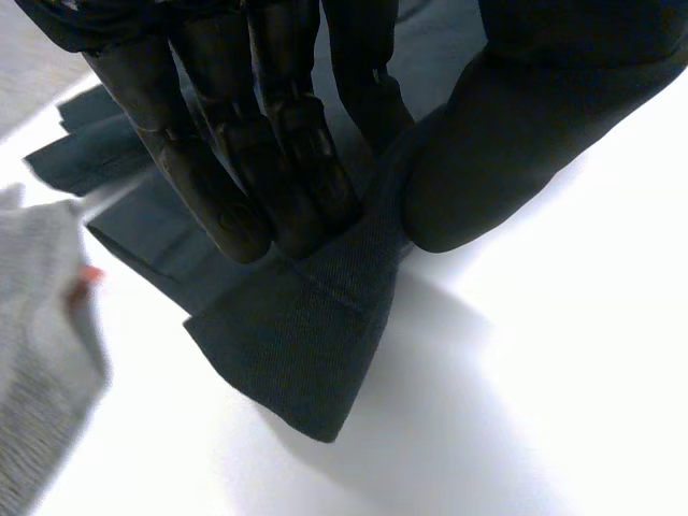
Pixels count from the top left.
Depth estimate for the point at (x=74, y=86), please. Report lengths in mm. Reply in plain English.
In camera coordinates, the point at (x=74, y=86) has a depth of 570 mm.
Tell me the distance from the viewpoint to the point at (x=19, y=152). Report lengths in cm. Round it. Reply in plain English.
Measured from the camera, the point at (x=19, y=152) is 48 cm away.
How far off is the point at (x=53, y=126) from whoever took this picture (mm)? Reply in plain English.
Seen from the camera, the point at (x=53, y=126) lies at a depth of 498 mm.
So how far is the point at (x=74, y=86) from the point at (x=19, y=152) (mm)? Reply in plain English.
The distance separating the point at (x=74, y=86) and the point at (x=19, y=152) is roughly 143 mm.
